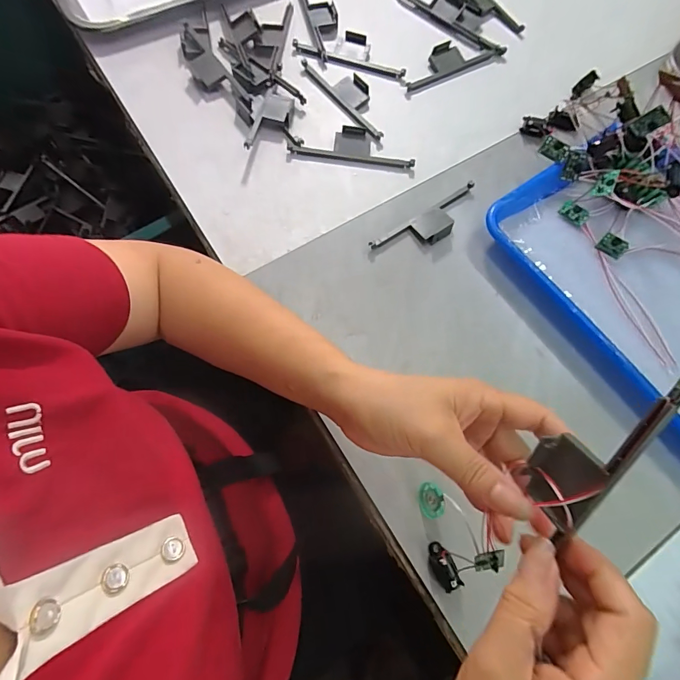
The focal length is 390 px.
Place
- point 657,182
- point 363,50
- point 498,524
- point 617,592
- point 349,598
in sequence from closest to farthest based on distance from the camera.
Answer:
point 617,592 → point 498,524 → point 657,182 → point 363,50 → point 349,598

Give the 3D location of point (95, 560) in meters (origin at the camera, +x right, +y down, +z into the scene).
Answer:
(-0.124, 0.112, 0.199)

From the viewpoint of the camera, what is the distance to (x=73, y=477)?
20.1 centimetres

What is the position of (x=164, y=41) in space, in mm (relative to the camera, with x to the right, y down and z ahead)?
(-208, -353, 467)

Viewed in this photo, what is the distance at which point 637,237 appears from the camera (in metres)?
0.413

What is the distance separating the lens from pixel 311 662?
0.573 m

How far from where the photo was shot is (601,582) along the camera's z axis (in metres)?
0.176

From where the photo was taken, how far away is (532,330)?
0.391 m

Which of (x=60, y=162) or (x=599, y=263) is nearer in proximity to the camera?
(x=599, y=263)

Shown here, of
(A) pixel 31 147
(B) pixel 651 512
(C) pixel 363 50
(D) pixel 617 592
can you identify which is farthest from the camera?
(A) pixel 31 147

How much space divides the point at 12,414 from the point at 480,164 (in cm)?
47.9

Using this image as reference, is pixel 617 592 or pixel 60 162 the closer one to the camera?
pixel 617 592

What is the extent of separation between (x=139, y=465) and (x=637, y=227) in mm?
505

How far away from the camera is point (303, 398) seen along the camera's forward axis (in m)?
0.265

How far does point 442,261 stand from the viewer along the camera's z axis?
1.333 ft

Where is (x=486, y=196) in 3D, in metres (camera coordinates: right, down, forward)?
(0.163, -0.160, 0.438)

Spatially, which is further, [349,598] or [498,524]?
[349,598]

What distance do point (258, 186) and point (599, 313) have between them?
37.7 centimetres

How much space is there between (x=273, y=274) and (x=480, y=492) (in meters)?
0.270

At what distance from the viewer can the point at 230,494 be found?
1.089 feet

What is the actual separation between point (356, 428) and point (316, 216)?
25.4 cm

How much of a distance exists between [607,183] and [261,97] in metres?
0.379

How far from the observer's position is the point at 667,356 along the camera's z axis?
0.382 metres
